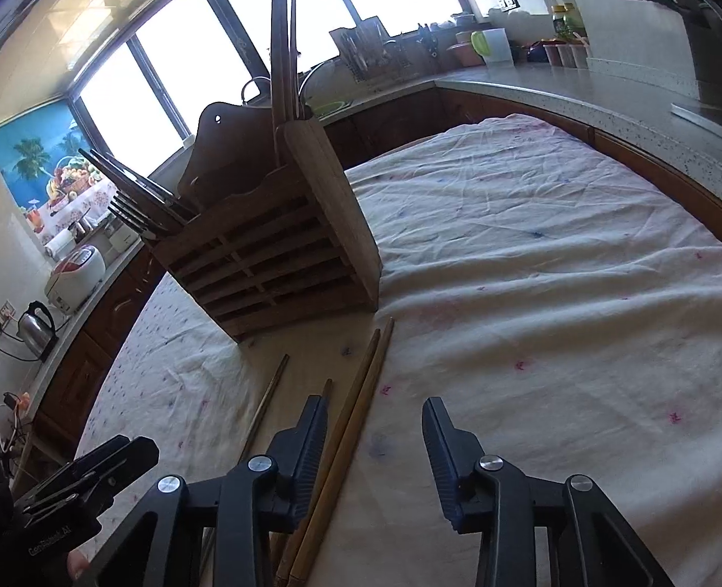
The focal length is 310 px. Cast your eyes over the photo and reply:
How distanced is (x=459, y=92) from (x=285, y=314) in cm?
90.5

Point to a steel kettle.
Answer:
[36, 327]

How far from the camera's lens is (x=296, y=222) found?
0.598 feet

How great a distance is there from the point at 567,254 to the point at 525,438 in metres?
0.131

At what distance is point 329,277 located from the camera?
20.8cm

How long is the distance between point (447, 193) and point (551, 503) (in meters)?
0.299

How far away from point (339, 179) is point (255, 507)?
0.652 ft

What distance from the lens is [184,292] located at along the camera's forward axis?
1.465 ft

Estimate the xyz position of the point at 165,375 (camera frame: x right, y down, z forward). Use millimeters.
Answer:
(-214, 84, 286)

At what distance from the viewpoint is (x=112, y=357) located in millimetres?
901

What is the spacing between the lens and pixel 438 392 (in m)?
0.154

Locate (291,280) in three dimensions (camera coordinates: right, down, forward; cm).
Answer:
(-4.8, -0.9, 21.4)

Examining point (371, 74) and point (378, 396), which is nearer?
point (378, 396)

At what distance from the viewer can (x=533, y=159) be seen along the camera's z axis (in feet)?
0.984

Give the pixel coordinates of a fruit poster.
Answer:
(34, 161)

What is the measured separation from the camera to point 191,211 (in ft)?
0.752

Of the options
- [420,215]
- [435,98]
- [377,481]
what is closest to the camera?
[377,481]

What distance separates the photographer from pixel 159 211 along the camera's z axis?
0.196 metres

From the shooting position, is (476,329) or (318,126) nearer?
(476,329)
